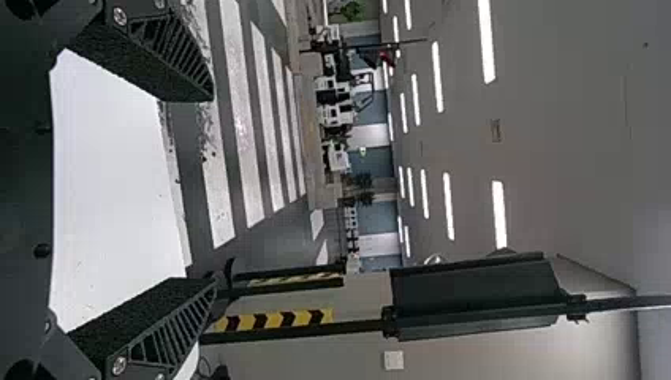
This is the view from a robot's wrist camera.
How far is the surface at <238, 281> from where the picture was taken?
2.7 m
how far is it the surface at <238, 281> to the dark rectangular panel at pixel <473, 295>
1.8 m
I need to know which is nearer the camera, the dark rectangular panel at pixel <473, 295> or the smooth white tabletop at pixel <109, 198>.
the smooth white tabletop
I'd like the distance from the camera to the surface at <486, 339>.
2.2 m
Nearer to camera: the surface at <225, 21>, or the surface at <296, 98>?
the surface at <225, 21>
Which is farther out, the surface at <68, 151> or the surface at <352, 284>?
the surface at <352, 284>
